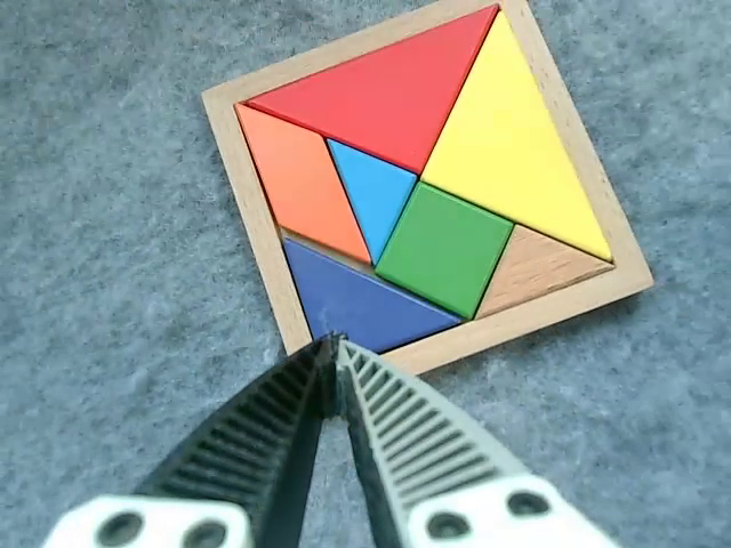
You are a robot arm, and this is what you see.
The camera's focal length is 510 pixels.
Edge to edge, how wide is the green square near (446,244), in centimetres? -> Looks like 3.5 centimetres.
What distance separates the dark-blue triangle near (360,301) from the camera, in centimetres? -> Approximately 17.3 centimetres.
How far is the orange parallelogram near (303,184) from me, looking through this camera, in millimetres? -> The camera is 180 millimetres from the orange parallelogram near (303,184).
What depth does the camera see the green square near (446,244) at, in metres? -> Close to 0.171 metres.
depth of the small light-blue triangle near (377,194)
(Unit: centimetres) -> It's about 17.7 centimetres away.
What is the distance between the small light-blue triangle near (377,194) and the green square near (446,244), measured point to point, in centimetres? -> approx 2.9 centimetres
